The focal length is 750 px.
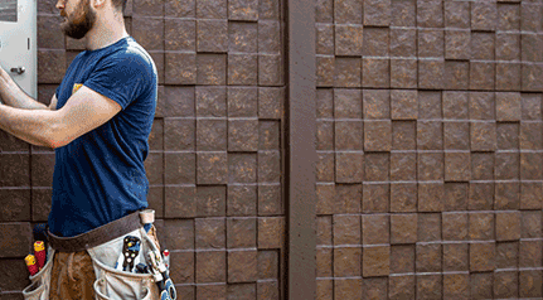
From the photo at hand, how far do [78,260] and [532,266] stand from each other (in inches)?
101

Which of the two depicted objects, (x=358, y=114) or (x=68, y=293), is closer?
(x=68, y=293)

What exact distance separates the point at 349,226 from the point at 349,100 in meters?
0.62

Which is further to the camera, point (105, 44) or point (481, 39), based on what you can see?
point (481, 39)

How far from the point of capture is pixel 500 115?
4023 mm

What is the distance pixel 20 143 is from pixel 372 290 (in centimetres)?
186

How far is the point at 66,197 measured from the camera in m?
2.57

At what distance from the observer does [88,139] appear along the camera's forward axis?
8.30 feet

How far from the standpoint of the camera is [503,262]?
13.2 feet

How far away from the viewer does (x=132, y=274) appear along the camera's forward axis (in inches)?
96.7

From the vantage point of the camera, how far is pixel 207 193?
11.7 feet

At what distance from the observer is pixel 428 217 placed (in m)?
3.91

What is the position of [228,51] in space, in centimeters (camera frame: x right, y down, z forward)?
(-21, -47, 360)

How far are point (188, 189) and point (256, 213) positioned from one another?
0.36 metres

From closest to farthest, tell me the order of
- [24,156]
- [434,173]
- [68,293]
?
1. [68,293]
2. [24,156]
3. [434,173]

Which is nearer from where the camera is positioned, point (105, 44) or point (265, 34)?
point (105, 44)

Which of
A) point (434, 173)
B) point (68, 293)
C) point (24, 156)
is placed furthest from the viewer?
point (434, 173)

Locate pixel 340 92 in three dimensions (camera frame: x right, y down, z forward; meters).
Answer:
(0.34, -0.28, 3.76)

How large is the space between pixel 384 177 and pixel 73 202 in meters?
1.79

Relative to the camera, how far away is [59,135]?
2366 mm

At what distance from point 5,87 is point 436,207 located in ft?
7.34

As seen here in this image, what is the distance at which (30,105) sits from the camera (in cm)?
273

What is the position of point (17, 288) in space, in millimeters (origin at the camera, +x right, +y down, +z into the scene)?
(-1141, 619, 3294)
